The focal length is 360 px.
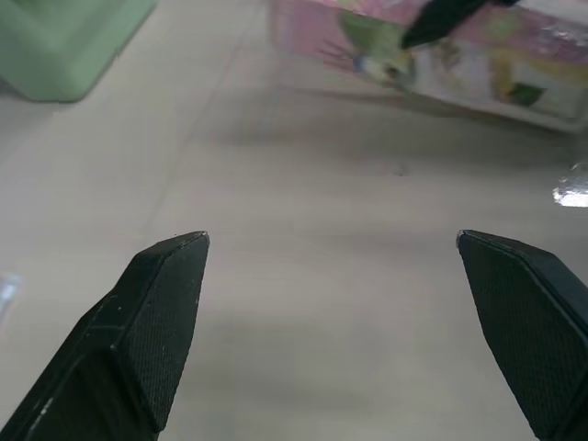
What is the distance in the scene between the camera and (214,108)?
33.6cm

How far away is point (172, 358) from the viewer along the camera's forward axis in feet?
0.238

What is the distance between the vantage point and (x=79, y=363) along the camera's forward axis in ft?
0.176

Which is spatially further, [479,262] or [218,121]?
[218,121]

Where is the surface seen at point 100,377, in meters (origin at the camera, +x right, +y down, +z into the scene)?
(-0.031, 0.025, 0.057)

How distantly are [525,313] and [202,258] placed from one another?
75 mm

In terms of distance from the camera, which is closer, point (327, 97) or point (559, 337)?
point (559, 337)

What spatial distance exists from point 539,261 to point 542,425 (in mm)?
30

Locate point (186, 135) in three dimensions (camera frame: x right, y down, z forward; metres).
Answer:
(-0.095, -0.077, 0.322)

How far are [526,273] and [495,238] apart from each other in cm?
1.9

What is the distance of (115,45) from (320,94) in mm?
271

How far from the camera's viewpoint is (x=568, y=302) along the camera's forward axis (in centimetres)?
6.2

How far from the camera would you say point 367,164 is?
0.266 meters

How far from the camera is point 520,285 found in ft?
0.237

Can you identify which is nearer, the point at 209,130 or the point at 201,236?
the point at 201,236

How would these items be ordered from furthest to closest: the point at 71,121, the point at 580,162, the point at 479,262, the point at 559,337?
the point at 71,121
the point at 580,162
the point at 479,262
the point at 559,337

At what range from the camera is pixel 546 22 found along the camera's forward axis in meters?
0.254

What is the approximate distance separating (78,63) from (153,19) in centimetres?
12.6

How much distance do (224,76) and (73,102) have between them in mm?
170

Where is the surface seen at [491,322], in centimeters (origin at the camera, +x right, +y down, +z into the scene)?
(4.6, 2.4, 8.3)

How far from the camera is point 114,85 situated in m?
0.389

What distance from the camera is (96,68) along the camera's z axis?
1.324 ft

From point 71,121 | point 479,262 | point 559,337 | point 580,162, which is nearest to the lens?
point 559,337
